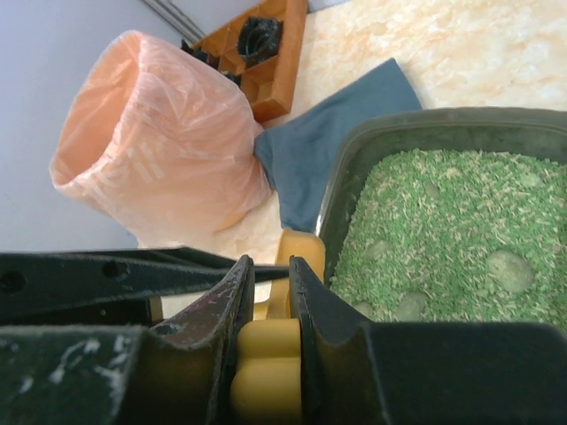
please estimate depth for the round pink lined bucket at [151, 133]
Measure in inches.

15.6 inches

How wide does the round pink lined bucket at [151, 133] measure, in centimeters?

23.1 centimeters

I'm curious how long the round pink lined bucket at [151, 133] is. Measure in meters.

0.332 meters

